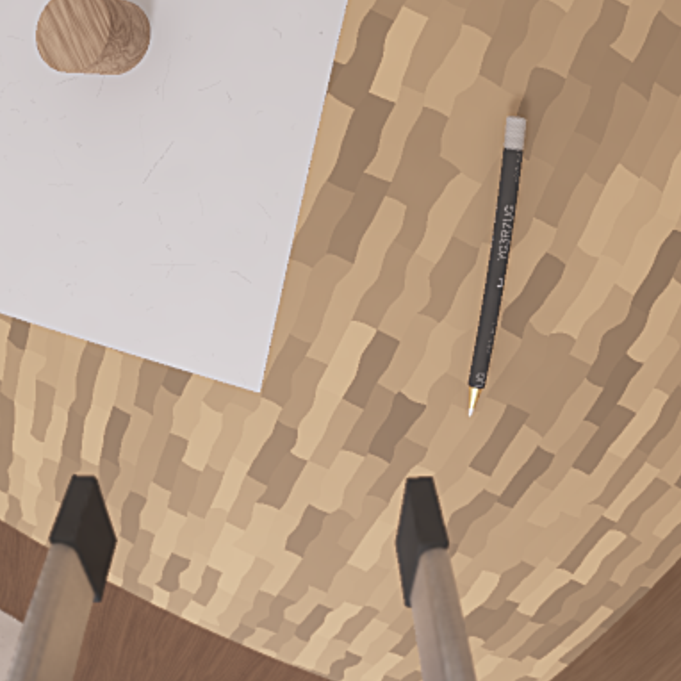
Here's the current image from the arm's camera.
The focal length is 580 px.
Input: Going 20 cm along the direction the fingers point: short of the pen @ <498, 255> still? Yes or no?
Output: No.
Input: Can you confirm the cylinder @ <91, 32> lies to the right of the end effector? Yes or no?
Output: No.
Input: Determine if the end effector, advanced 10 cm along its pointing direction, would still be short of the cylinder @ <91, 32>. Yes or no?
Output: Yes.
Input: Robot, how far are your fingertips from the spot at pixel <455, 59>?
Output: 20.9 cm.
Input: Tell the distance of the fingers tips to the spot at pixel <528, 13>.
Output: 23.2 cm.
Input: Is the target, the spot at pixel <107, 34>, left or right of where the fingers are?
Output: Left.
